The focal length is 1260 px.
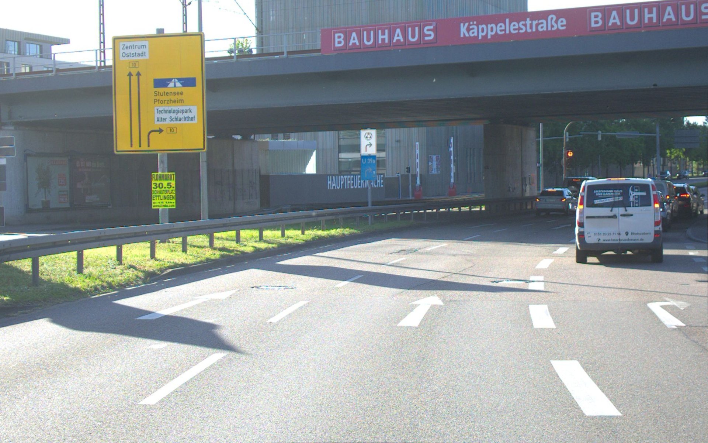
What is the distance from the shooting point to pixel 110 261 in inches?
975

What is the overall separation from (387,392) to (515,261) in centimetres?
2050

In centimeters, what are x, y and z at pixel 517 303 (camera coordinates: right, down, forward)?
(254, 131, 1931)

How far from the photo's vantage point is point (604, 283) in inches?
937

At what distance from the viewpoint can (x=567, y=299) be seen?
1998 centimetres

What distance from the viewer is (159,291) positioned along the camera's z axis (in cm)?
2059

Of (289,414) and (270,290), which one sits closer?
(289,414)

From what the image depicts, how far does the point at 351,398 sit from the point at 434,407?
2.36 feet

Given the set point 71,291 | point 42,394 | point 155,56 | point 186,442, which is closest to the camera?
point 186,442

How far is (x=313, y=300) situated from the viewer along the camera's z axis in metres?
19.4

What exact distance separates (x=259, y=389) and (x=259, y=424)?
1.68 m

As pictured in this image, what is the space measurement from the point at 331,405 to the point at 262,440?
5.26 feet

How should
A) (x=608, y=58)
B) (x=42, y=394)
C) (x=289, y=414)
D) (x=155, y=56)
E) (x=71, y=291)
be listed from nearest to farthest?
(x=289, y=414)
(x=42, y=394)
(x=71, y=291)
(x=155, y=56)
(x=608, y=58)

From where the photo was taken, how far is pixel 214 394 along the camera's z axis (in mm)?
10128

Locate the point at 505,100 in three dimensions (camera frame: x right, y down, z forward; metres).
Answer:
(5.99, -4.49, 49.31)

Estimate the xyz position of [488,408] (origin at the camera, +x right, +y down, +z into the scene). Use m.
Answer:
(1.06, 1.47, 9.78)

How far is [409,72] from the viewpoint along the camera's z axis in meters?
50.8

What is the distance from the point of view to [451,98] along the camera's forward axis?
49920 mm

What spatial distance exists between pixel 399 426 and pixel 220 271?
56.0ft

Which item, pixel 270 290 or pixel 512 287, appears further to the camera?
pixel 512 287

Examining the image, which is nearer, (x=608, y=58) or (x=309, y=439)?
(x=309, y=439)

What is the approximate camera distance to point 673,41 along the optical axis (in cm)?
4344

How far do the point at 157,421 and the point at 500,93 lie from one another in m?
41.2
